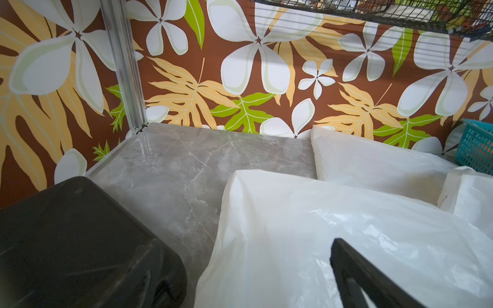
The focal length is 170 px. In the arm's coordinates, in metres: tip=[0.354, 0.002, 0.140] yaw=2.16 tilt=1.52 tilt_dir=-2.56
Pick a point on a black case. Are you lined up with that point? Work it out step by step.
Black case: pixel (80, 240)
Spot straight below the gripper: below the picture
Error right in the picture ≈ -0.139 m
Error up in the picture ≈ 0.038 m
Picture right, in the arm's axes = (cos(yaw), sin(yaw)) = (cos(2.16), sin(2.16)) = (-0.556, 0.831)
Picture up, in the arm's axes = (-sin(yaw), cos(yaw)) = (-0.831, -0.556)
Move = error right * picture right + error up * picture up = -0.139 * (-0.556, 0.831) + 0.038 * (-0.831, -0.556) = (0.046, -0.137) m
Target = tip + move = (0.354, 0.002) + (0.046, -0.137) = (0.400, -0.135) m
Distance to move = sqrt(0.046^2 + (-0.137)^2) = 0.145 m
Lined up (within 0.02 m)? 0.145 >= 0.02, so no
